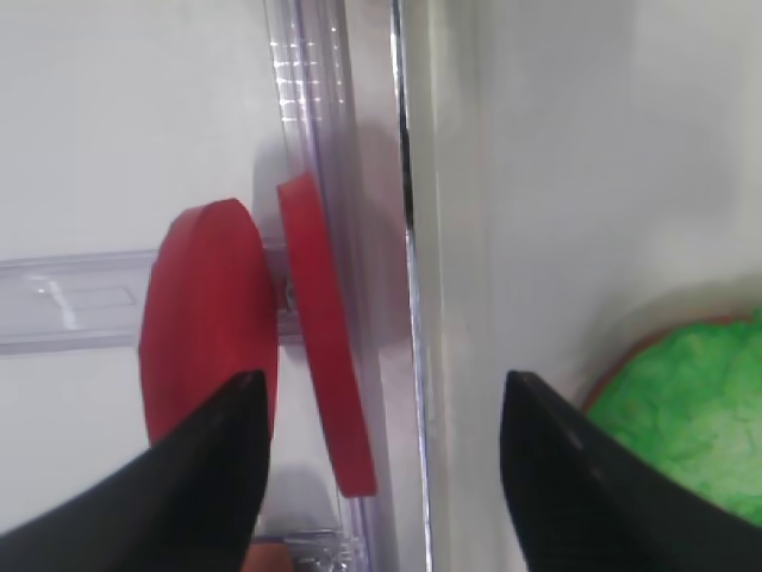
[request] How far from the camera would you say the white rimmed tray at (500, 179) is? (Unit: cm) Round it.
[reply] It's about 18 cm away.
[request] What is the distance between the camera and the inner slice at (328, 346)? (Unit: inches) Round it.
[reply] It's about 4 in away.
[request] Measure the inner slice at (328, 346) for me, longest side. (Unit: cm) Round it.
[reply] Roughly 7 cm.
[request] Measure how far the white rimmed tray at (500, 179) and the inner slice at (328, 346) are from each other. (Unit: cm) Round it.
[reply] It comes to 9 cm.
